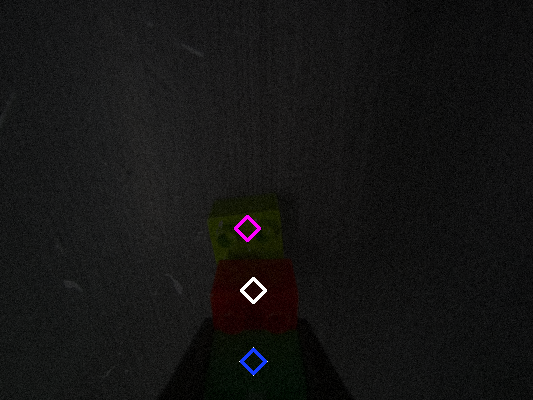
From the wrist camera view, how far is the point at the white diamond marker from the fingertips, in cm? roughly 2.8 cm
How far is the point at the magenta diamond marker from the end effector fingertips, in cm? roughly 4.0 cm
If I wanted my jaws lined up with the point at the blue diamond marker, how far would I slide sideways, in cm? left by 0.3 cm
